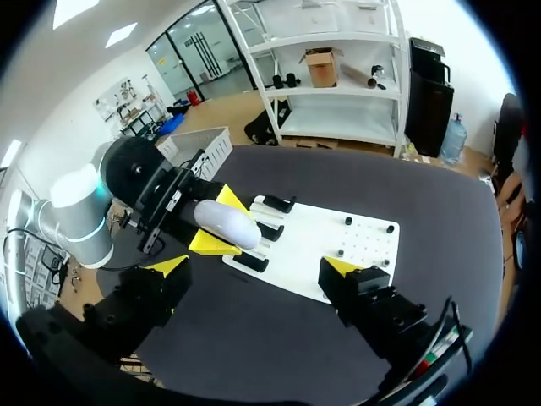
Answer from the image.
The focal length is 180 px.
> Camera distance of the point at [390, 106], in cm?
The camera is 123.6 cm from the point at [390, 106].
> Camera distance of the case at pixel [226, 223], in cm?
The camera is 12.6 cm from the case at pixel [226, 223].
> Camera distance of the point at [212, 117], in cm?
The camera is 289.2 cm from the point at [212, 117].
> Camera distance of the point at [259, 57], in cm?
The camera is 252.9 cm from the point at [259, 57].
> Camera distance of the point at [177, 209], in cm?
The camera is 19.1 cm from the point at [177, 209].
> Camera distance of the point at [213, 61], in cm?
The camera is 290.2 cm from the point at [213, 61].
